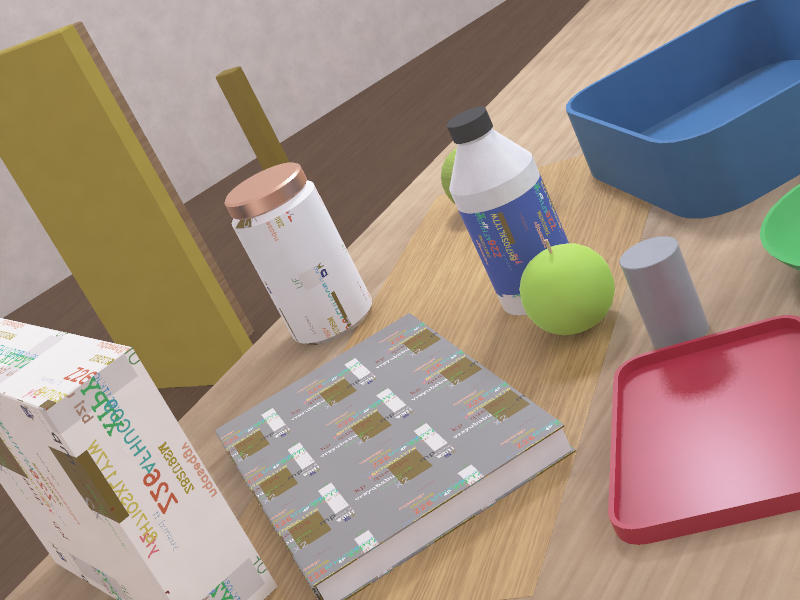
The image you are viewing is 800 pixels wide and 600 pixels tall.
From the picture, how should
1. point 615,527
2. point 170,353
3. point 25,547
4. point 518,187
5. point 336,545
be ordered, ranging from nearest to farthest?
1. point 615,527
2. point 336,545
3. point 518,187
4. point 25,547
5. point 170,353

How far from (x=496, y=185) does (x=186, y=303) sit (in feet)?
6.676

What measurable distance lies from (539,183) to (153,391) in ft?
1.090

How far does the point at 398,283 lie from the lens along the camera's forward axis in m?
1.042

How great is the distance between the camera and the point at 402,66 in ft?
15.975

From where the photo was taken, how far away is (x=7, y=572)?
8.387ft

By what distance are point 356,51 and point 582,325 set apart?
160.80 inches

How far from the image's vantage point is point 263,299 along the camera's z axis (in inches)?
129.66

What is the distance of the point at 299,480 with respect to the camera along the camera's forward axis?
0.782m

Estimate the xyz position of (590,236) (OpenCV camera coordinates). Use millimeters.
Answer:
(149, -50, 959)

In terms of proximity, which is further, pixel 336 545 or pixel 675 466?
pixel 336 545

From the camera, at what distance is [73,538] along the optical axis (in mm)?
772

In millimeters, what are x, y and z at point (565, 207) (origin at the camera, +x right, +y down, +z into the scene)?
(139, -78, 1029)

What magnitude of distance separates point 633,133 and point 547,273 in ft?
0.593

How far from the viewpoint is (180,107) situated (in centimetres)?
443.1

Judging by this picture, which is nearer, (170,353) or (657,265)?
(657,265)

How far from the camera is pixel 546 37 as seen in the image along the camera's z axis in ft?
14.223
